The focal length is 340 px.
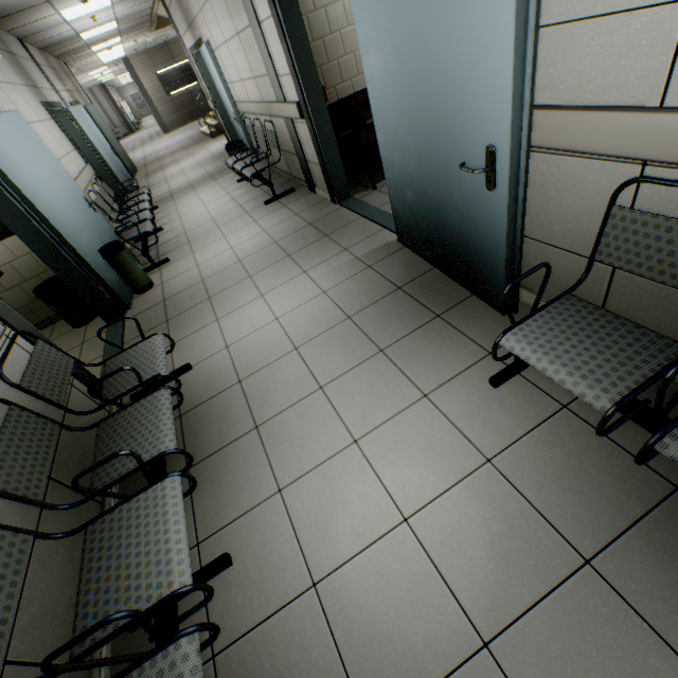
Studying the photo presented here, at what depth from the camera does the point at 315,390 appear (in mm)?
2336

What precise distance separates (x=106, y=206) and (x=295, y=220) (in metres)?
3.50

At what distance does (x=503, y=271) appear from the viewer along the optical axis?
2037 millimetres

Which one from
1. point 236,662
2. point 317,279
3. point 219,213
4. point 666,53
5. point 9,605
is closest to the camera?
point 666,53

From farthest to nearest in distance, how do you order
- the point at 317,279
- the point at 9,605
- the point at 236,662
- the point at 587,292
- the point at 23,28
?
1. the point at 23,28
2. the point at 317,279
3. the point at 587,292
4. the point at 236,662
5. the point at 9,605

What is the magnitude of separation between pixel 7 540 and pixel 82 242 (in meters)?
3.37

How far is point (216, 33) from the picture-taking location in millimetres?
5309

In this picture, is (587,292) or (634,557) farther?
(587,292)

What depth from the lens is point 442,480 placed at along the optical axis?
1677 millimetres

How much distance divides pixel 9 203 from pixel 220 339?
7.45 ft

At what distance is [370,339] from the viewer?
2.53m

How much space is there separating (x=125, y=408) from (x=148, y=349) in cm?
54

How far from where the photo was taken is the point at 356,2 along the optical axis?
83.2 inches

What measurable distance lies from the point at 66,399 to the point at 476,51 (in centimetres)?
305

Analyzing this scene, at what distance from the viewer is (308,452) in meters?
2.01

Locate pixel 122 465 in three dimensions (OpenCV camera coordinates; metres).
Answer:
(-1.11, 0.65, 1.74)

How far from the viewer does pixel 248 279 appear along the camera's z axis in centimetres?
378

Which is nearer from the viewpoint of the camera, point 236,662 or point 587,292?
point 236,662

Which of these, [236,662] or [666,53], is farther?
[236,662]

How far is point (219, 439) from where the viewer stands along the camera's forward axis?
89.9 inches

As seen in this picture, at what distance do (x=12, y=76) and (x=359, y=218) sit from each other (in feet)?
19.1

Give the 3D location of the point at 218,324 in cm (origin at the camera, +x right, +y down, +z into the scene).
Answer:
(-117, -14, 329)

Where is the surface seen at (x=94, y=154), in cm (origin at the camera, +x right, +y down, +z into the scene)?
(-552, -418, 766)
